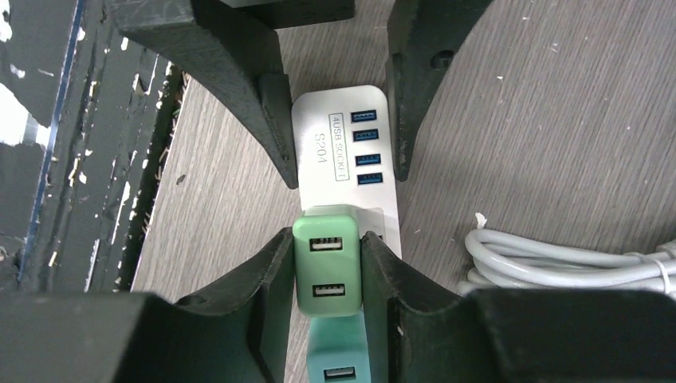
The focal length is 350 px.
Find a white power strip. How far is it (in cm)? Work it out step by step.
Position in the image: (339, 116)
Opposite edges: (299, 179), (393, 170)
Span in the image = √((393 - 299)² + (179 - 170)²) = 94 px
Real span ≈ 4.8 cm
Distance from the camera = focal length · real span / span in the image = 350 · 4.8 / 94 = 17.9 cm
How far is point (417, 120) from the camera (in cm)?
14.1
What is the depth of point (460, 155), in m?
0.200
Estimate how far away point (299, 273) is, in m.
0.132
